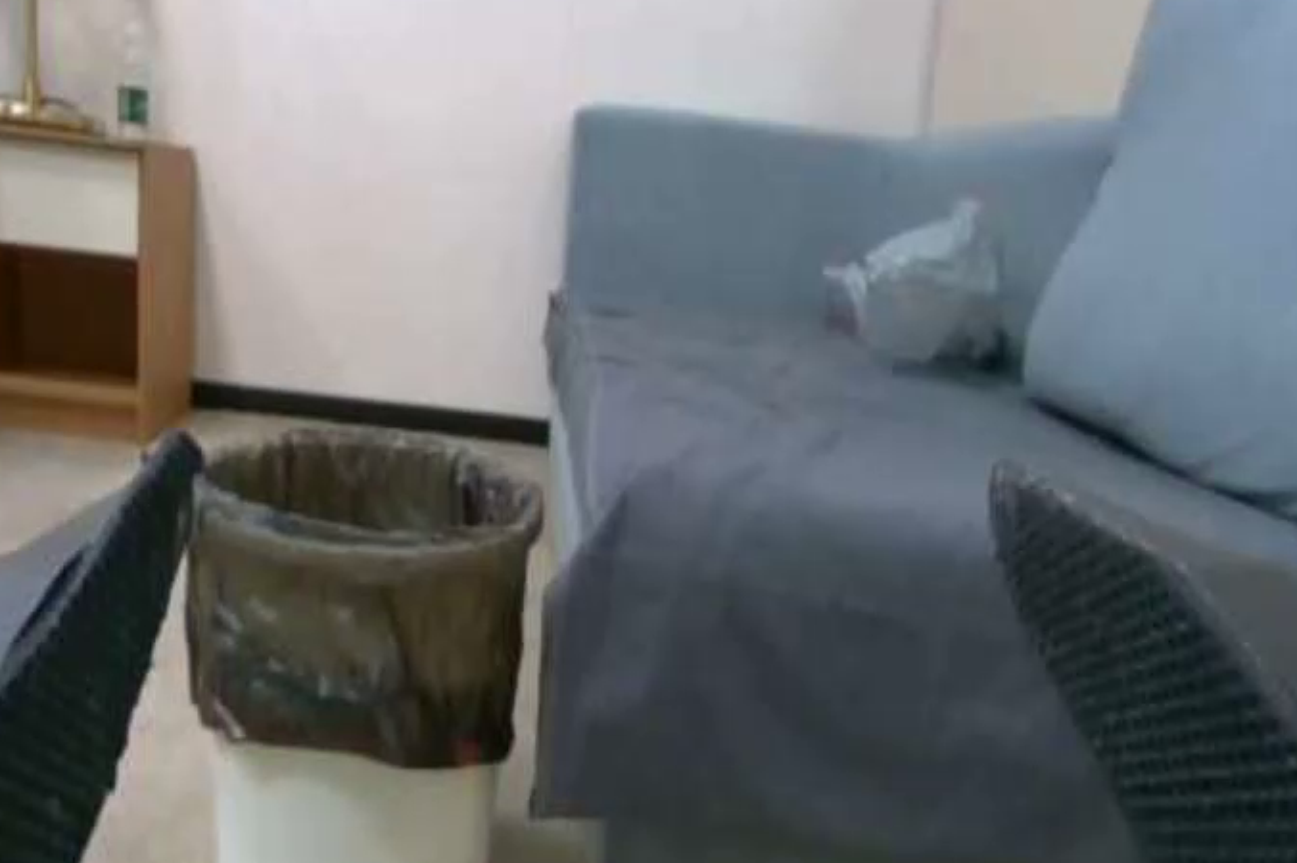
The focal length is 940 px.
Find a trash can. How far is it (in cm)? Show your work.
Pixel: (353, 593)
Edges: (194, 701), (511, 742)
Size in the image = √((511 − 194)² + (742 − 701)²) = 320 px
Real size ≈ 20.7 cm
Depth = focal length × real size / size in the image = 940 × 20.7 / 320 = 60.8 cm
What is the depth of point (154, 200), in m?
1.742
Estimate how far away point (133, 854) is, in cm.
75.0
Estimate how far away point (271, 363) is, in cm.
205.8
